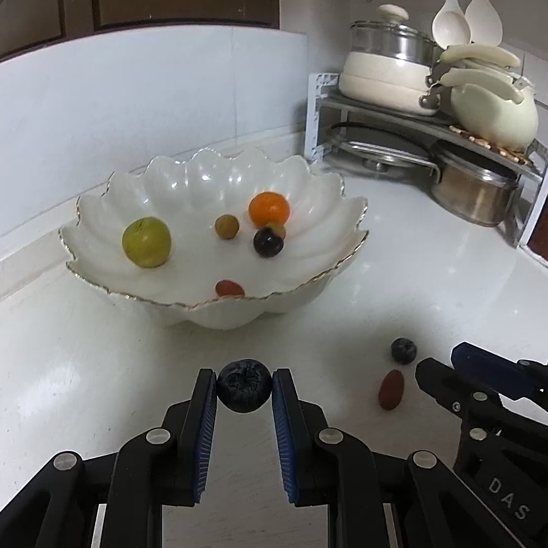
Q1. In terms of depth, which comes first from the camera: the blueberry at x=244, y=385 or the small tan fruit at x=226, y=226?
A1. the blueberry

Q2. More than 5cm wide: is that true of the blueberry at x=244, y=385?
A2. no

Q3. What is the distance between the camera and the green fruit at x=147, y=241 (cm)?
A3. 27.1cm

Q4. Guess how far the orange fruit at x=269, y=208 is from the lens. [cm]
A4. 32.1cm

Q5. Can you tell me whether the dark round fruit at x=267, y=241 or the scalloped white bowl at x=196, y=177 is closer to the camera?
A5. the dark round fruit

